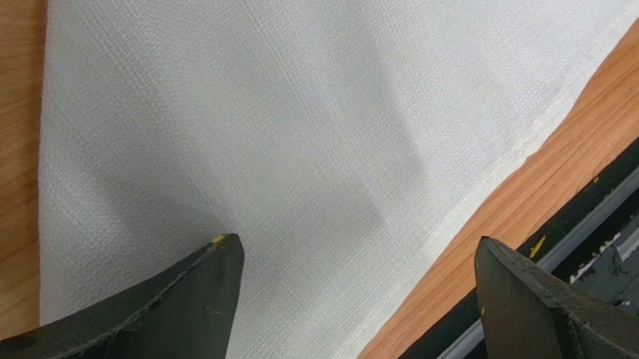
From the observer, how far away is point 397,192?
18.0 centimetres

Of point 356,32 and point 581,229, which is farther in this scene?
point 581,229

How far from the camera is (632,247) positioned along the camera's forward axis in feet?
0.86

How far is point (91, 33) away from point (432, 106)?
0.11 metres

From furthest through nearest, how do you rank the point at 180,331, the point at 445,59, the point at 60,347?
the point at 445,59 → the point at 180,331 → the point at 60,347

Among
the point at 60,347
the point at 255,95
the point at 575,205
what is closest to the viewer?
the point at 60,347

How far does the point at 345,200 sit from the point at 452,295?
0.07 metres

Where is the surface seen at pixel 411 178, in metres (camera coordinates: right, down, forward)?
(0.032, 0.000, 0.182)

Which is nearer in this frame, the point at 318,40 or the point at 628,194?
the point at 318,40

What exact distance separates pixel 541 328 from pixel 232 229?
0.301 ft

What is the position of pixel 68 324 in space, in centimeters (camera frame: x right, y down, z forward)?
(-4.0, 2.3, 8.7)

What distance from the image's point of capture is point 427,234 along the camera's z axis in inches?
7.55

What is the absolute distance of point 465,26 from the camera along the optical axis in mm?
176

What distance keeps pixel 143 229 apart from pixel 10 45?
5.3 centimetres

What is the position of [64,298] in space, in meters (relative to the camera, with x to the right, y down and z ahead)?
(-0.065, 0.031, 0.138)

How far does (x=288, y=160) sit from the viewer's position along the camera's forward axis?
0.16 meters

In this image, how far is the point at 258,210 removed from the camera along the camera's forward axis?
0.517 ft

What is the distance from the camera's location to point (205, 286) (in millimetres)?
118

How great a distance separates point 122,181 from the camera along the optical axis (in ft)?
0.45

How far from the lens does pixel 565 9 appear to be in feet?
0.65

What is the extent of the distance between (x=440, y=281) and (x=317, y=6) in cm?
11.4

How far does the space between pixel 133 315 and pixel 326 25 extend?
0.321 feet

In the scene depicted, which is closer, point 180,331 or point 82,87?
point 180,331
